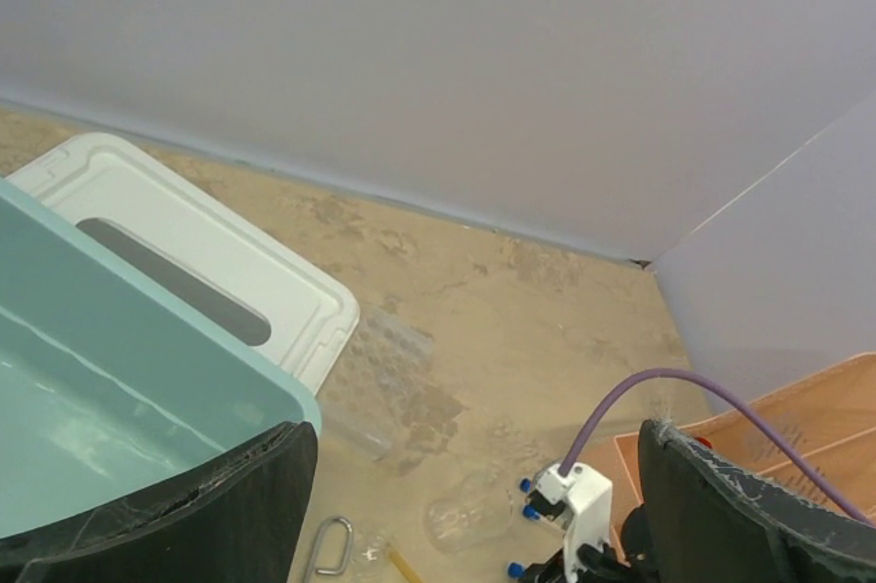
**Question:** Give me the fingertip distance to the teal bin near x=88, y=386.
Options: 840 millimeters | 178 millimeters | 386 millimeters | 82 millimeters
**Answer:** 386 millimeters

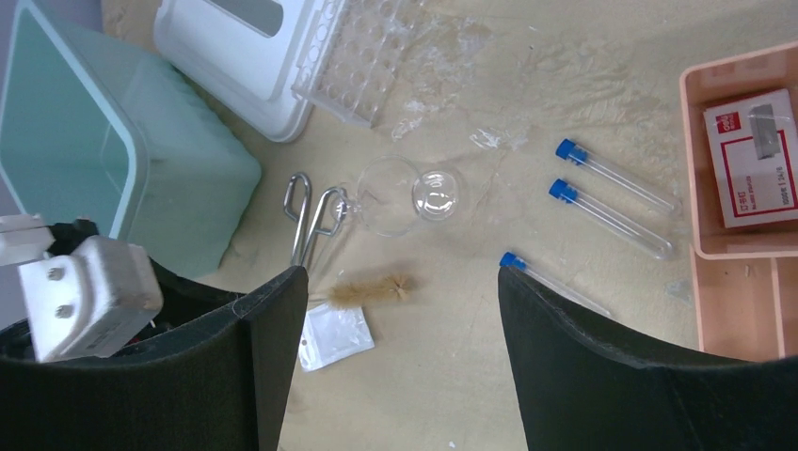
**Question:** Give me the fingertip distance to the small white box near x=752, y=133.
Options: 150 millimeters | 303 millimeters | 213 millimeters
**Answer:** 213 millimeters

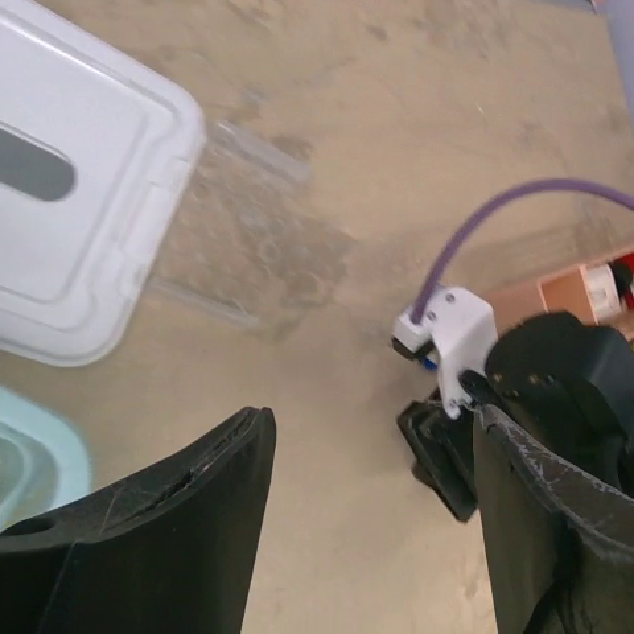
**Question:** Give me the fingertip distance to the white lid near x=17, y=141.
Options: 331 millimeters | 657 millimeters | 1306 millimeters
**Answer:** 331 millimeters

